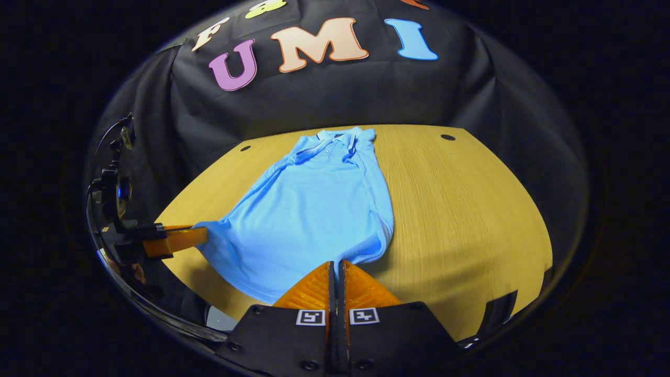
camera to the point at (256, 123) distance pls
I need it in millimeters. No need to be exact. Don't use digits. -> six hundred forty-three millimetres
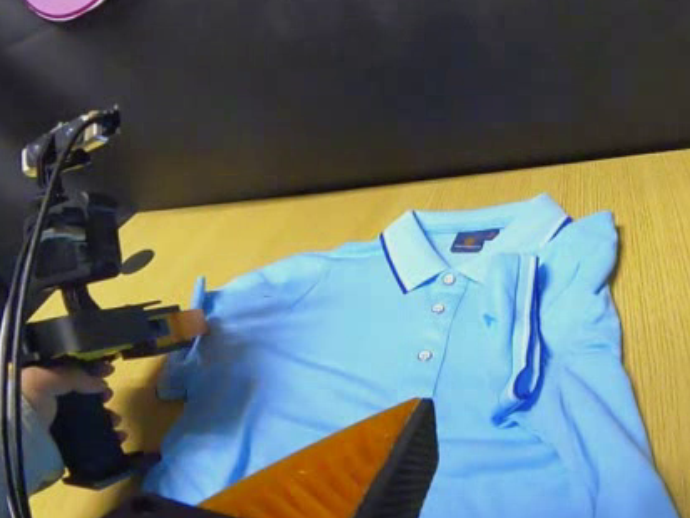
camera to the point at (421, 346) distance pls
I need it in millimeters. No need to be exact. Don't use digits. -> three hundred sixty-seven millimetres
